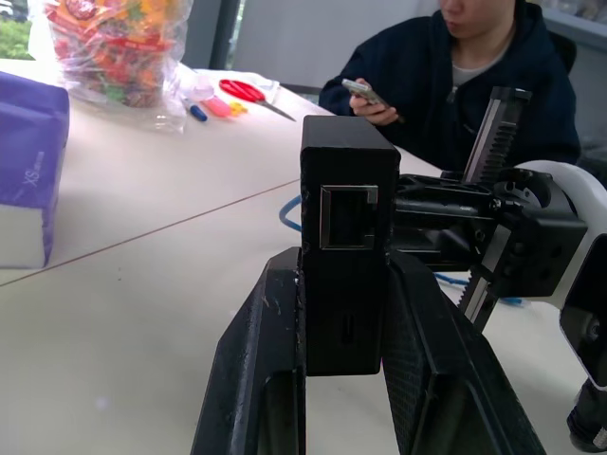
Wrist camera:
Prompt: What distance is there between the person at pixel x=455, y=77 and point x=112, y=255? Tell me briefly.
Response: approx 83.2 centimeters

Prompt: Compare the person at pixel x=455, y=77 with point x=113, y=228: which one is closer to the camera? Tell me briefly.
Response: point x=113, y=228

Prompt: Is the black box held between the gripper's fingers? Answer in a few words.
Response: Yes, it is.

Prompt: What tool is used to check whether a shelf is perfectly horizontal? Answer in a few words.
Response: A spirit level

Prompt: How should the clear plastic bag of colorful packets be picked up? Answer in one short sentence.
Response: Grip it gently so the thin plastic doesn't tear.

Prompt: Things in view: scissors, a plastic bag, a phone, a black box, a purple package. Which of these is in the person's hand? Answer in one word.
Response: Phone

